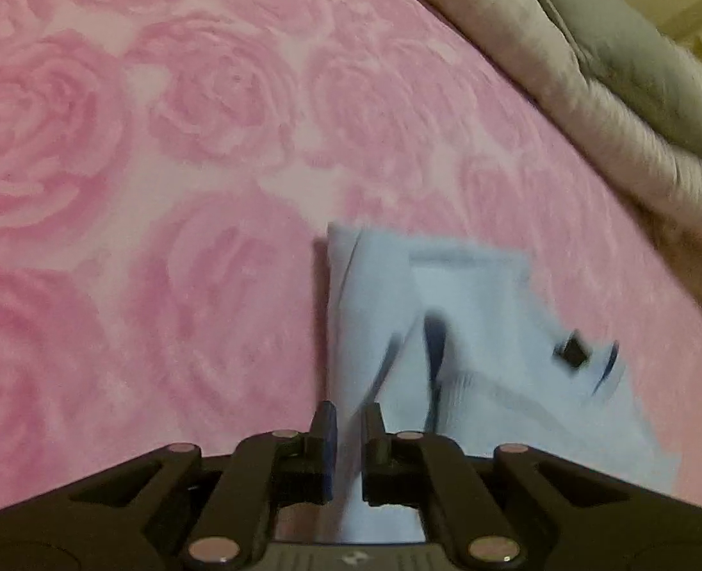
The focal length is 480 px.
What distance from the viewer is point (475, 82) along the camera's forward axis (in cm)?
50.3

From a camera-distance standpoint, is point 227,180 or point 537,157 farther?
point 537,157

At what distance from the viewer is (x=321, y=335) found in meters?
0.22

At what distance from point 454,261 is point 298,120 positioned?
13.2 centimetres

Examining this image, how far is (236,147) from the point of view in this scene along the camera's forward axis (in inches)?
9.32

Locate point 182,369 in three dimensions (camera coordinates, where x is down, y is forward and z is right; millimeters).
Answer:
(31, 168, -63)

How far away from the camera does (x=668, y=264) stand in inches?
32.93

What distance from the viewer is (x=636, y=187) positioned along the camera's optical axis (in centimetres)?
70.9

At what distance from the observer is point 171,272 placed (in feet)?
0.60

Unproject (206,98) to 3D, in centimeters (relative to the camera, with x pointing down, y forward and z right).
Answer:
(-10.1, 23.7, -7.8)

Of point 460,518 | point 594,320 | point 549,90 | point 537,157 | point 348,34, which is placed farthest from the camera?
point 549,90

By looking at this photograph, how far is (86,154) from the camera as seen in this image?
0.581 feet

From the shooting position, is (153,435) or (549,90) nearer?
(153,435)

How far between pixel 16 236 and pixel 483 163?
1.255 feet

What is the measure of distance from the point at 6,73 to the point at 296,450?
0.677 ft

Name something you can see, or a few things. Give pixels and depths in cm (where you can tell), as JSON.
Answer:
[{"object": "pink rose blanket", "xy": [108, 158], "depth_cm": 18.4}, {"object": "light blue shirt", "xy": [454, 350]}]

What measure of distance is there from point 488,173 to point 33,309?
1.257 feet

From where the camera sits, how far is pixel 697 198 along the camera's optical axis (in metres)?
0.69
